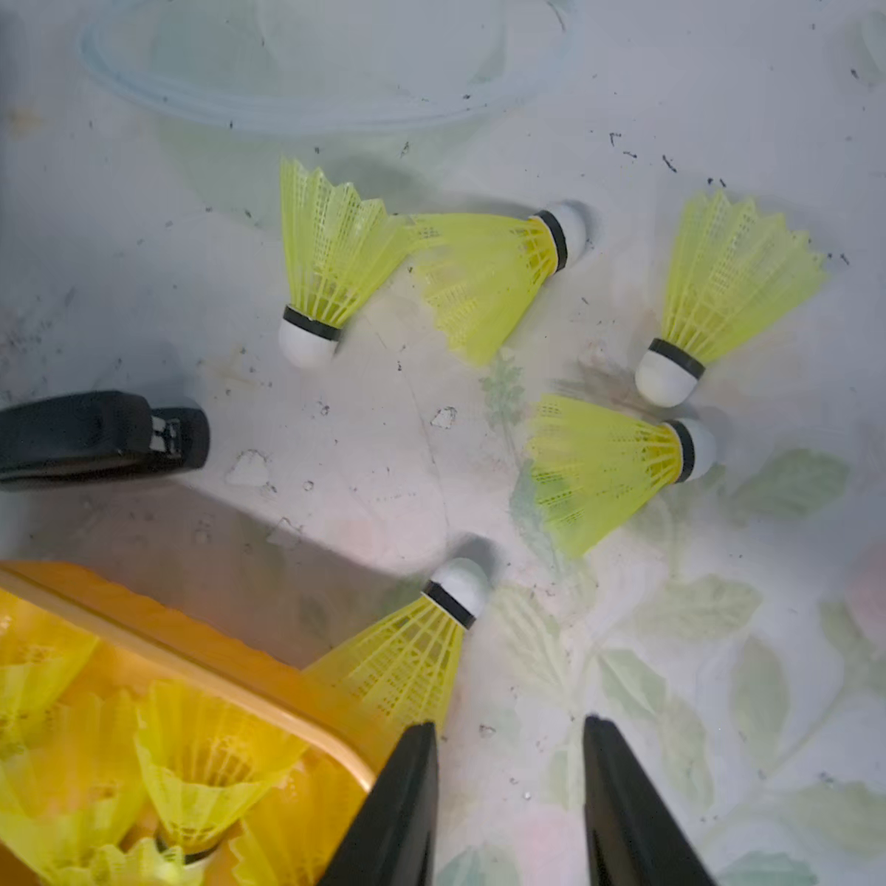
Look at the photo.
### The spot occupied by the white-tipped neon yellow plastic shuttlecock at (345, 244) is where the shorter black stapler at (79, 438) needs to end up; what move in the camera's left/right, up/down and forward/back directions gets it there?
10.9 cm to the right, 8.3 cm up, 1.6 cm forward

### Which sideways direction, as seen in the image, moves the gripper toward the neon yellow-green shuttlecock at (217, 758)?
left

### In image coordinates, must the shorter black stapler at (79, 438) move up or down to reach the neon yellow-green shuttlecock at (217, 758)?
down

